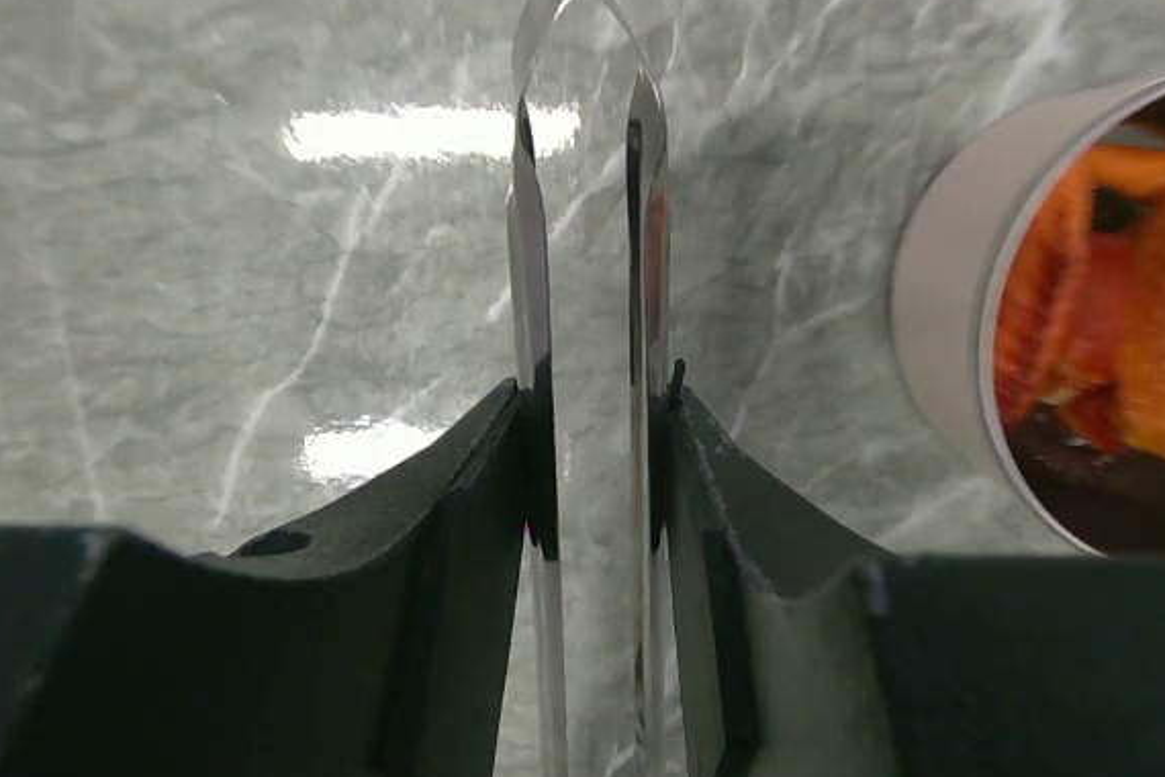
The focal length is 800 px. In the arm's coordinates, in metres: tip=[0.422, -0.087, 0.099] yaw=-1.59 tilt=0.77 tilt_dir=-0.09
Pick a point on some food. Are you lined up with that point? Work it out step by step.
Food: at (1145, 324)
Going straight down, the gripper lands at: (594, 333)
Gap right in the image: about 0.127 m
Gap up in the image: about 0.009 m
Image right, in the arm's axes = (cos(yaw), sin(yaw)) = (cos(-1.59), sin(-1.59)) = (-0.019, -1.000)
Image up, in the arm's axes = (-sin(yaw), cos(yaw)) = (1.000, -0.019)
Move = gap right * image right + gap up * image up = 0.127 * (-0.019, -1.000) + 0.009 * (1.000, -0.019) = (0.007, -0.127) m
Target = tip + move = (0.422, -0.087) + (0.007, -0.127) = (0.429, -0.214) m
Length of the move = sqrt(0.007^2 + (-0.127)^2) = 0.127 m
Lined up (within 0.02 m)? 0.127 >= 0.02, so no
